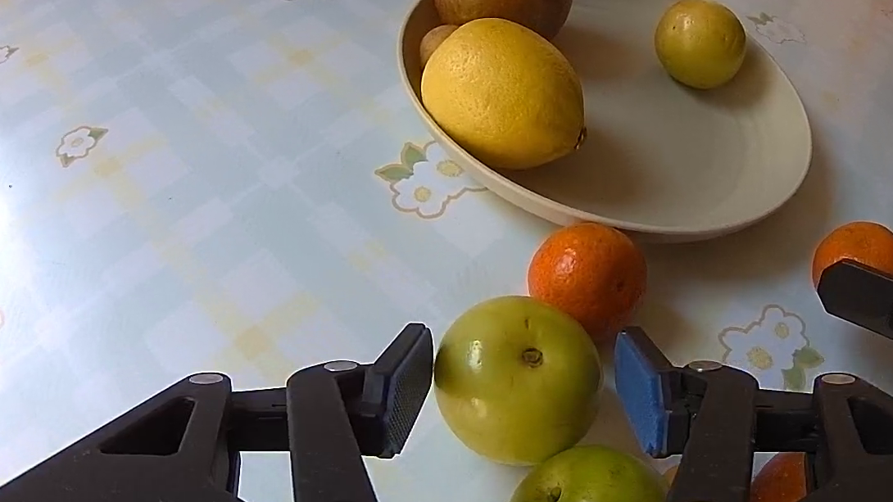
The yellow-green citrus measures 4.7 cm across.
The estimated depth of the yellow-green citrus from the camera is 28.3 cm.
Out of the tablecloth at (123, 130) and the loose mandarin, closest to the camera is the loose mandarin.
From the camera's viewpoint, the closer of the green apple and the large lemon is the green apple.
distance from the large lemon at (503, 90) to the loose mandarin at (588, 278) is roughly 7.2 cm
